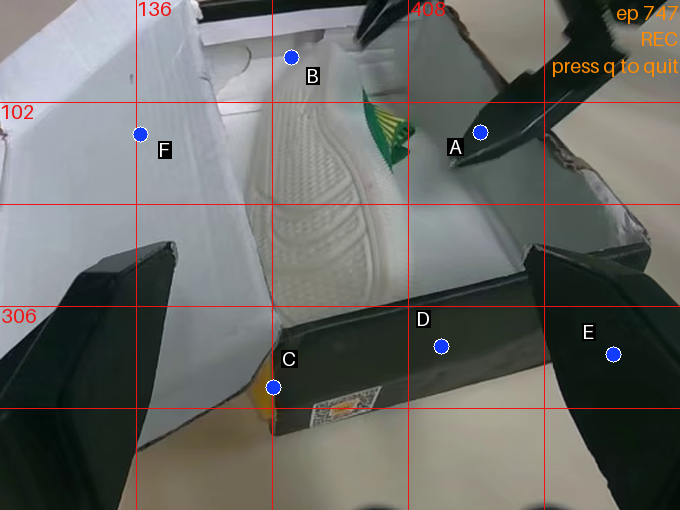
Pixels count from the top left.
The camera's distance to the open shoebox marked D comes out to 17.0 centimeters.
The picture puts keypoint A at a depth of 20.8 centimeters.
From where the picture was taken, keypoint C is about 15.2 centimeters away.
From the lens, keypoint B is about 26.4 centimeters away.
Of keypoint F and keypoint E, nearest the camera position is keypoint E.
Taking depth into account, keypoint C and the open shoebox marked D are 5.5 centimeters apart.
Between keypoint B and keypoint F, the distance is 10.3 centimeters.
